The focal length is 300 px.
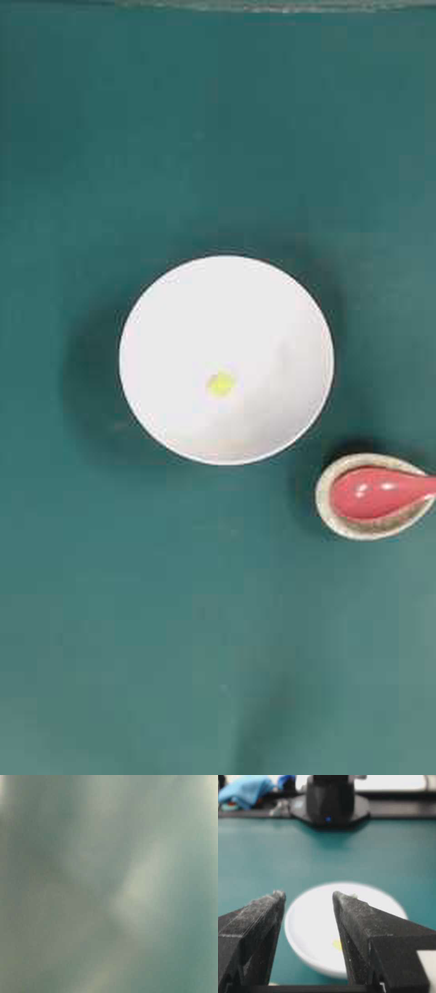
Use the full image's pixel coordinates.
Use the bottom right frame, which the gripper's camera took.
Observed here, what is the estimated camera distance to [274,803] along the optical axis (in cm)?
81.7

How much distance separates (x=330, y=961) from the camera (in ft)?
1.254

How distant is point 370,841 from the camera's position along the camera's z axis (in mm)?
680

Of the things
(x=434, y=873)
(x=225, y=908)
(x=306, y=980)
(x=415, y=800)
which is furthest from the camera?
(x=415, y=800)

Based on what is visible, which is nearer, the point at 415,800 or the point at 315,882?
the point at 315,882

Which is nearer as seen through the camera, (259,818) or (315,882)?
(315,882)

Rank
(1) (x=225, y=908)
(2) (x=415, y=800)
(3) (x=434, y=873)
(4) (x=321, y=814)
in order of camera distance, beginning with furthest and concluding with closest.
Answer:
(2) (x=415, y=800)
(4) (x=321, y=814)
(3) (x=434, y=873)
(1) (x=225, y=908)

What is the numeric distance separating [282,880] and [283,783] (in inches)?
16.12

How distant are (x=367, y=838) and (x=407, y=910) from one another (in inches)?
10.03

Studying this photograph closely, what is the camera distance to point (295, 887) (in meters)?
0.540

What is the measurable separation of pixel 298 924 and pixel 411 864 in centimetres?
31.2

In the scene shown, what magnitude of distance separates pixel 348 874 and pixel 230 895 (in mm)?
225

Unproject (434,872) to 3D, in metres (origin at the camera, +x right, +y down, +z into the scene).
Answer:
(0.209, -0.023, 0.585)

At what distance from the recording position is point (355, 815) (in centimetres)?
72.6

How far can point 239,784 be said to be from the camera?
2.434ft

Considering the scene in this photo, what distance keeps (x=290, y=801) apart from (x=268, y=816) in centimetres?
7.5

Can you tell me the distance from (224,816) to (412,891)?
1.721 feet

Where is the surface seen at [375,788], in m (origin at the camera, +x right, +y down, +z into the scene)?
(0.160, -0.312, 0.980)

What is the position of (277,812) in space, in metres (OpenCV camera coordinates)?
(-0.127, -0.186, 0.761)

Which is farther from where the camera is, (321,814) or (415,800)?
(415,800)

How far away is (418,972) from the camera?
0.241ft

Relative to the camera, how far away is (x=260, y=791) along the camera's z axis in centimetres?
76.2

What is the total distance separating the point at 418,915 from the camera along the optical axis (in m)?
0.483
